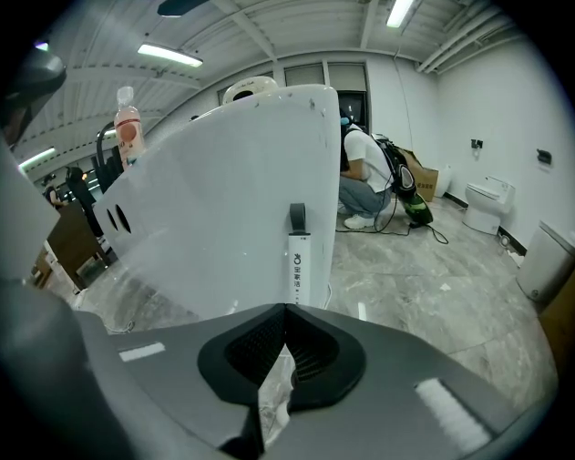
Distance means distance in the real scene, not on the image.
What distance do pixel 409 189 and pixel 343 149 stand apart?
1.657ft

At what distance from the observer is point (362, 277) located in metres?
0.573

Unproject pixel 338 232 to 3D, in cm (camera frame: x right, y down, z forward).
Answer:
(35.4, 1.8, 92.1)

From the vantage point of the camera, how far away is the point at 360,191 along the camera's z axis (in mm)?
833

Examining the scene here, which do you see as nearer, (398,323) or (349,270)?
(398,323)

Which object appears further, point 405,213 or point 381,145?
point 405,213

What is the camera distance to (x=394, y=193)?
891mm

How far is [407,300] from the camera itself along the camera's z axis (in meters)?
0.424

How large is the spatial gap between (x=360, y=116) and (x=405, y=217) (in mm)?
2500

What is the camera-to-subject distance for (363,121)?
7.168 ft

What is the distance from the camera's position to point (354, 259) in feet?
2.236

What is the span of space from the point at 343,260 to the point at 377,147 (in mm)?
711

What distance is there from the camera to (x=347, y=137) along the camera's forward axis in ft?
2.227

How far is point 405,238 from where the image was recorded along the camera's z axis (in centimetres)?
78.0

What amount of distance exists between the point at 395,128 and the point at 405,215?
7.252ft

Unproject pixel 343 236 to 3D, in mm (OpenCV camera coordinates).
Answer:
(369, 41, 875)

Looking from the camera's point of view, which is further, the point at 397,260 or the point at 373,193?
the point at 373,193
